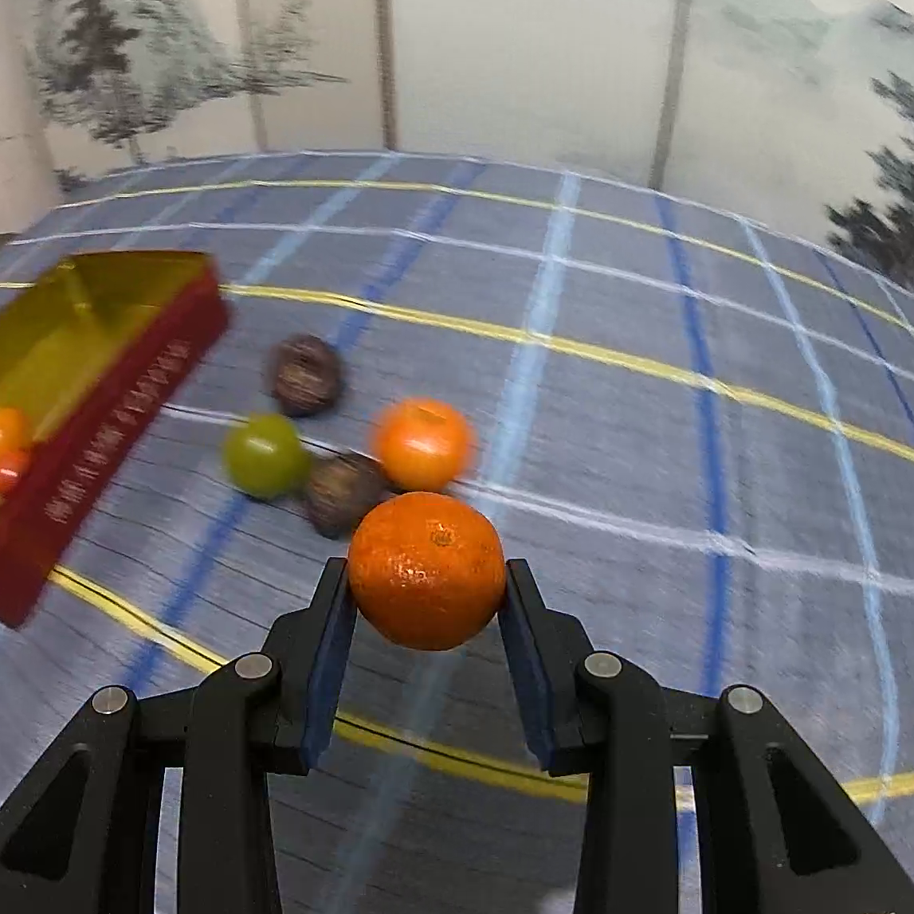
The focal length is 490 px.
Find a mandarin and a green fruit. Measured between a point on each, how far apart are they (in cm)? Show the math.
Mandarin: at (426, 570), depth ≈ 10.1 cm
Green fruit: at (263, 457), depth ≈ 18.8 cm
Difference across the image ≈ 6.8 cm
Depth difference = 18.8 − 10.1 = 8.7 cm
Distance = √(difference across the image² + depth difference²) = √(6.8² + 8.7²) = 11.0 cm
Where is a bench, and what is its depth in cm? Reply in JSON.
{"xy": [708, 417], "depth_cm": 23.4}
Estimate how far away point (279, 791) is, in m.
0.130
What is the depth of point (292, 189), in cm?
45.3
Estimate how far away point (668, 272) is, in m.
0.332
